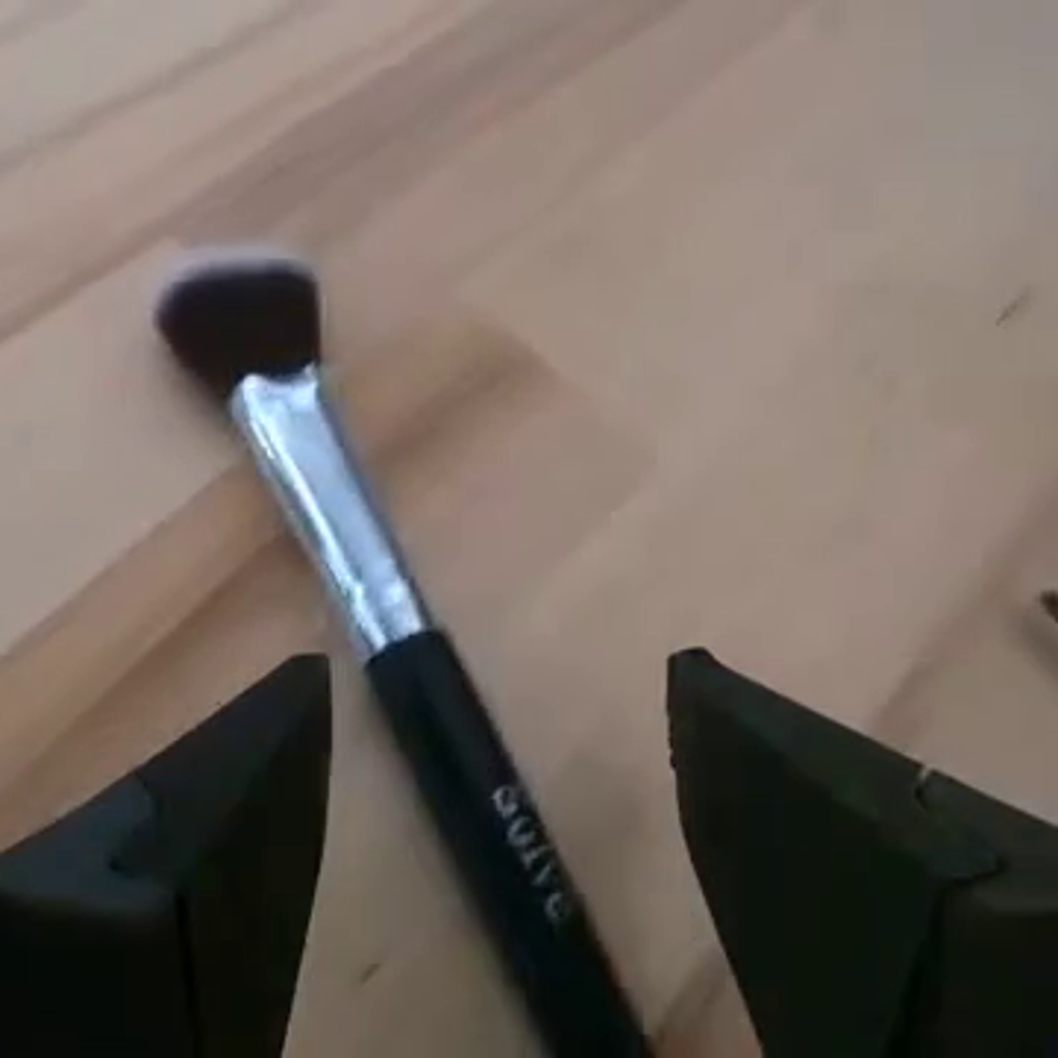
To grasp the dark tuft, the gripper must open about 24 millimeters.
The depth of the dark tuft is 146 millimeters.
